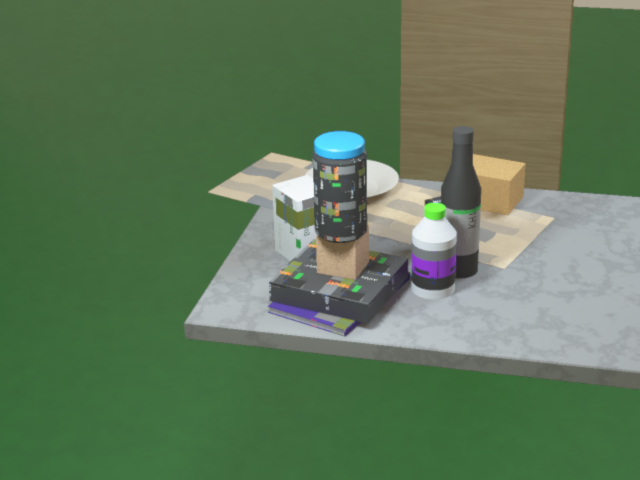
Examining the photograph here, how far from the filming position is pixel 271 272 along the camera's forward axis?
184.1 cm

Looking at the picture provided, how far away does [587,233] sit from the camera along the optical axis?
1.933 metres

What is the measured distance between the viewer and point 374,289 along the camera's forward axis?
5.571 feet

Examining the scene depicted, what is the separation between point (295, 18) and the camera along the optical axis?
20.239ft

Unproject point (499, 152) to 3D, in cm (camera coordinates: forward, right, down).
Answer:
(346.7, 52.3, -25.5)

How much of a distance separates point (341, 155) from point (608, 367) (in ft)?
1.501

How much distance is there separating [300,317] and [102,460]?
1.396 meters

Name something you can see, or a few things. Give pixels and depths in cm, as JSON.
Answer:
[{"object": "bottle", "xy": [463, 202], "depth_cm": 175.1}]

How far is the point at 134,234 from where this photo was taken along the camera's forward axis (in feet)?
13.183

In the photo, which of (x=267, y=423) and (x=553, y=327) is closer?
(x=553, y=327)

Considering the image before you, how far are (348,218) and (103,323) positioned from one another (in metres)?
1.979

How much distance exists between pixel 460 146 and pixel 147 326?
1.937 meters

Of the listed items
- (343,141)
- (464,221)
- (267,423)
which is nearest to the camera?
(343,141)

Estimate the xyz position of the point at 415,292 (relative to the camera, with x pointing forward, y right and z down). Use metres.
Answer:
(1.769, 0.142, 0.078)

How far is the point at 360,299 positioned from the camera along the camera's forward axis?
1.674 m

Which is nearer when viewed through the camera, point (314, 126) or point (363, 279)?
point (363, 279)

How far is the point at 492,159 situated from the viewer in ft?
6.705

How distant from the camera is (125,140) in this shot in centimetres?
475.6
